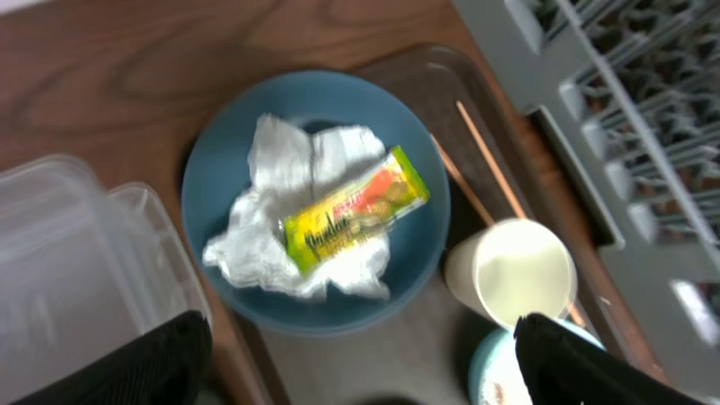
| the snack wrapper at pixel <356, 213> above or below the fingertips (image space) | above |
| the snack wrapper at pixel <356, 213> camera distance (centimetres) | 30 |
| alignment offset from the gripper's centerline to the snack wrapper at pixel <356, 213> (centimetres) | left by 1 / down by 7 |
